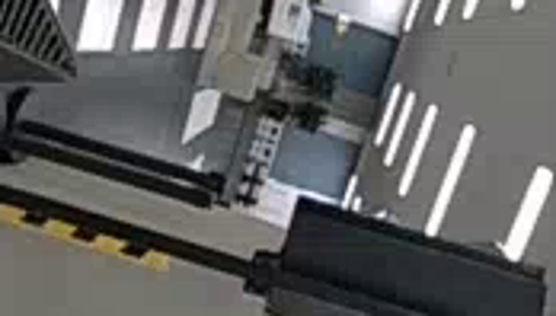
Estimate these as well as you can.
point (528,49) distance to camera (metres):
5.73
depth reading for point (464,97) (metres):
7.51
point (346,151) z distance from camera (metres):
11.45
